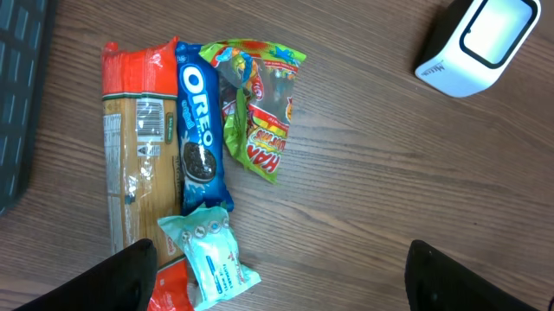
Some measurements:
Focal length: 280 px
[request] In a mirrored copy of the camera image, which side of the blue Oreo pack seen at (199, 120) would the white barcode scanner appear on: left or right?
[reply] left
[request] If grasping right here misses the white barcode scanner, should the retry be further to the right or left in the camera view?
[reply] right
